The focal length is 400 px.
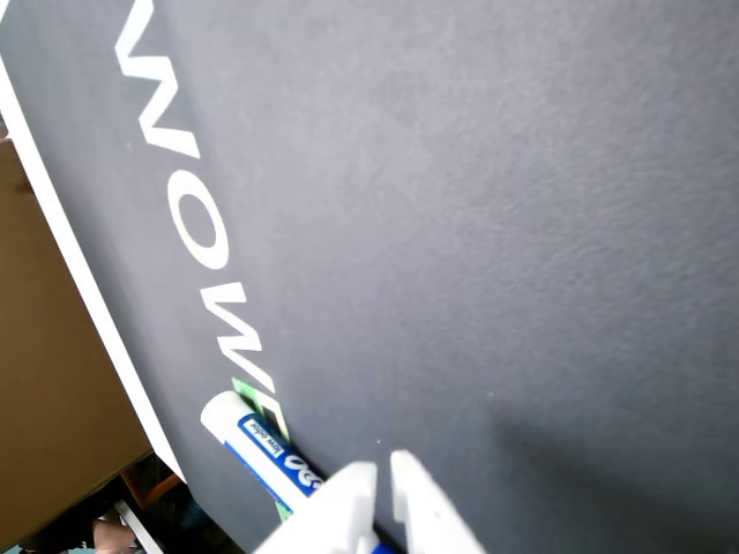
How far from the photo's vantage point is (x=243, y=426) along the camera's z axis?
174 mm

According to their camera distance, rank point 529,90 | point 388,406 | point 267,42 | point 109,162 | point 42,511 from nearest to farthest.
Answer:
point 529,90
point 267,42
point 388,406
point 109,162
point 42,511

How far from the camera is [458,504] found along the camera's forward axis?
0.115m

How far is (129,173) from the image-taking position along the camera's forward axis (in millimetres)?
179

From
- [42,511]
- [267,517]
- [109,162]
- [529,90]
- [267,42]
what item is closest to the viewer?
[529,90]

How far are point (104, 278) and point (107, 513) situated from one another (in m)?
1.703

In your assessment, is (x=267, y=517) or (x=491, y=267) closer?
(x=491, y=267)

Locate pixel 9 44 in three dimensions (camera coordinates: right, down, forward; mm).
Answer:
(-214, -143, 231)

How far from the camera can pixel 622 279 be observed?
0.211ft

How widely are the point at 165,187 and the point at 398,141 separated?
118 millimetres

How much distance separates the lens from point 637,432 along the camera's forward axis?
72 millimetres

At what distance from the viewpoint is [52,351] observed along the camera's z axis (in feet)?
1.402

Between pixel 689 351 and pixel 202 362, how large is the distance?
20.8 centimetres

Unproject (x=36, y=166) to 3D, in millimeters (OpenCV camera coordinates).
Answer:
(-243, -85, 292)

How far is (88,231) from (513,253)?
28.1 centimetres

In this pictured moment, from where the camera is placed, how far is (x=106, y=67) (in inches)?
6.07

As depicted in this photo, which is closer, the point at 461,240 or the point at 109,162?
the point at 461,240

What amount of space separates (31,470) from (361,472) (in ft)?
1.688

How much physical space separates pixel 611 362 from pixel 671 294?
0.016 metres

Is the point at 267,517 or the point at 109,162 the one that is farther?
the point at 267,517

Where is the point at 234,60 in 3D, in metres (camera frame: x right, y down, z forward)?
(-0.034, -0.058, 0.104)

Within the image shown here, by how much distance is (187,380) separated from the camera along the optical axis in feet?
0.801

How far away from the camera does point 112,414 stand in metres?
0.479
